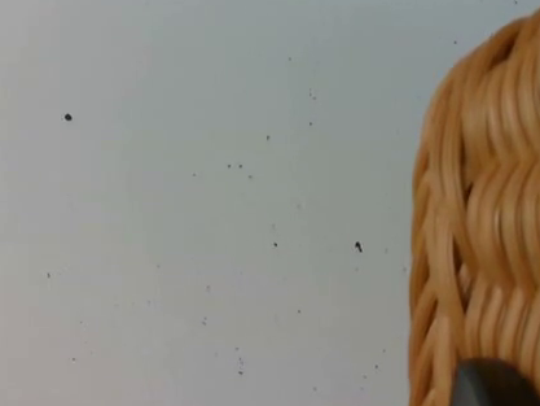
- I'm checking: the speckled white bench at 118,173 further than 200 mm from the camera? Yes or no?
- yes
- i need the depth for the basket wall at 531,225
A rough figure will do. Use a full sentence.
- The camera's distance to the basket wall at 531,225 comes out to 110 mm.
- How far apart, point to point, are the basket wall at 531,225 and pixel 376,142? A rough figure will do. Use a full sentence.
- The estimated distance from pixel 376,142 to the basket wall at 531,225 is 200 mm.
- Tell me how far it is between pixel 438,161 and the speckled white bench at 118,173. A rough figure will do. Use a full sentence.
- The vector from pixel 438,161 to the speckled white bench at 118,173 has a length of 156 mm.
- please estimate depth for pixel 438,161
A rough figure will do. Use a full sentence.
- The photo places pixel 438,161 at a depth of 130 mm.
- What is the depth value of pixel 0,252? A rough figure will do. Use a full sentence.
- As far as I can tell, pixel 0,252 is 250 mm from the camera.
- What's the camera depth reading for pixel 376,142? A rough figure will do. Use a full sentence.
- Pixel 376,142 is at a depth of 308 mm.
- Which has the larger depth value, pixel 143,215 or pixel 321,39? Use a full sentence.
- In terms of distance to the camera, between pixel 143,215 and pixel 321,39 the larger belongs to pixel 321,39.
